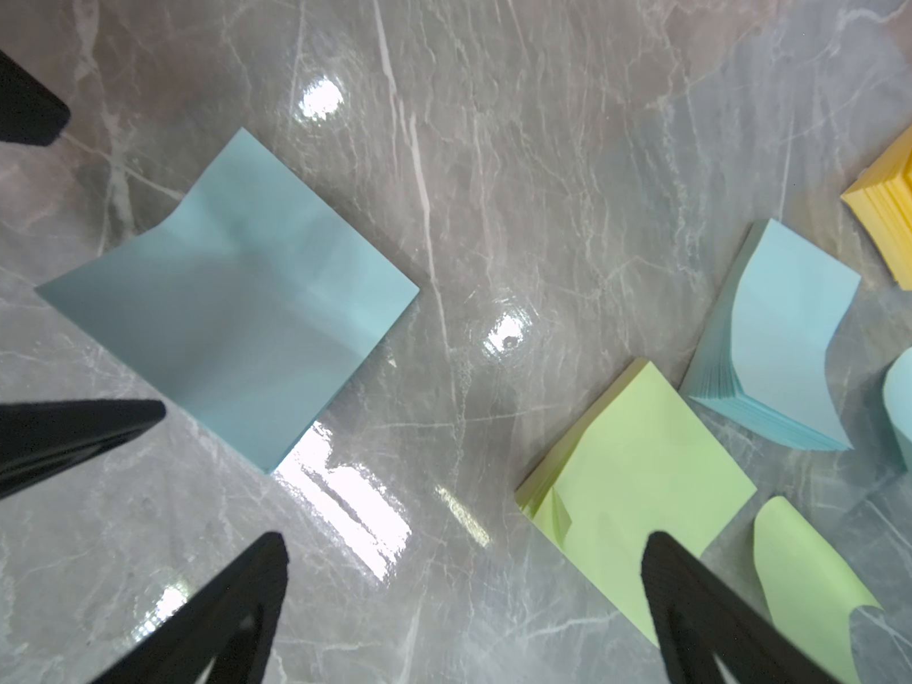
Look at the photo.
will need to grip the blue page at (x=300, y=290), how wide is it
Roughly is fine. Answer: approx. 0.08 m
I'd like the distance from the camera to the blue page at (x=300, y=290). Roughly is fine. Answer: approx. 0.14 m
